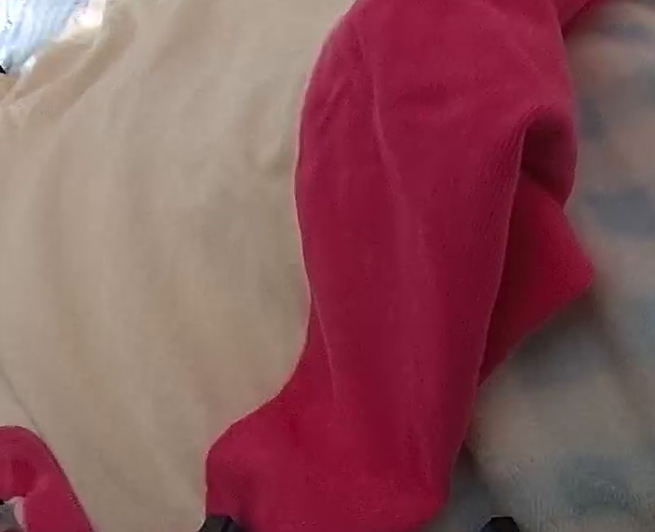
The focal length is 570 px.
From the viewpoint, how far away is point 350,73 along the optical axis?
11.9 centimetres

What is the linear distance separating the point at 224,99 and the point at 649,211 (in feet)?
0.54

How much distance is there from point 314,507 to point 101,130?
235 millimetres

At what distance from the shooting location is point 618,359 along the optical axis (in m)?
0.10

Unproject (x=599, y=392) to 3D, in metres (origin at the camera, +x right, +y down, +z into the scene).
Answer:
(0.050, 0.022, 0.095)

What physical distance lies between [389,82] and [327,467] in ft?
0.25

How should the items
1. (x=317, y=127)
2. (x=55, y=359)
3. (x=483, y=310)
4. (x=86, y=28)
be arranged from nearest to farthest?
(x=483, y=310)
(x=317, y=127)
(x=55, y=359)
(x=86, y=28)

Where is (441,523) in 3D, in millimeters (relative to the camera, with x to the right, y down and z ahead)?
(22, 50, 102)

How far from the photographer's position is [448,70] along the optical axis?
0.324 feet

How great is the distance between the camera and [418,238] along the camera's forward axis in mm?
98

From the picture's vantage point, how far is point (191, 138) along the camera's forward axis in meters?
0.21

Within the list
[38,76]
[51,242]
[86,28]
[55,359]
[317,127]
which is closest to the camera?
[317,127]

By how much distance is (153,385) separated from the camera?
15.0 centimetres

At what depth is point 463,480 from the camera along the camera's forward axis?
0.339 feet

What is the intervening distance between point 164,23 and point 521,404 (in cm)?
36.8

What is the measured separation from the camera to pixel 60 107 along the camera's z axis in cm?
35.3

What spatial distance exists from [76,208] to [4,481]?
117 millimetres

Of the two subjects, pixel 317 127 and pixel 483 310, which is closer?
pixel 483 310

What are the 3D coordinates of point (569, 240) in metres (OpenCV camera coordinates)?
(0.044, -0.006, 0.098)

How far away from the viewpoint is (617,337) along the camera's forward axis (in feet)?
0.32

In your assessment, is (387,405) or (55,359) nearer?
(387,405)

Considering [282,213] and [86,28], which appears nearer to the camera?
[282,213]
